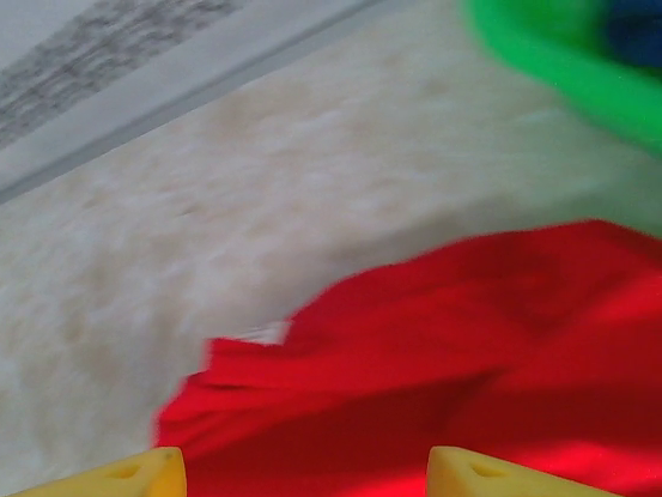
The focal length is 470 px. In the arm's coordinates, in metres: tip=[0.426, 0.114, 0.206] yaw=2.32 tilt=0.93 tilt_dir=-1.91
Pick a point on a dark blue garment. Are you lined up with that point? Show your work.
Dark blue garment: at (644, 29)
Where the gripper would land, going straight down: (496, 462)
Error right in the picture ≈ 0.103 m
Error up in the picture ≈ 0.199 m
Picture right, in the arm's axes = (cos(yaw), sin(yaw)) = (cos(2.32), sin(2.32)) = (-0.681, 0.732)
Picture up, in the arm's axes = (-sin(yaw), cos(yaw)) = (-0.732, -0.681)
Move = error right × picture right + error up × picture up = 0.103 × (-0.681, 0.732) + 0.199 × (-0.732, -0.681) = (-0.216, -0.060) m
Goal = tip + move = (0.426, 0.114) + (-0.216, -0.060) = (0.210, 0.054) m
Distance to move = √((-0.216)² + (-0.060)²) = 0.224 m
Lined up (within 0.02 m)? 0.224 ≥ 0.02, so no
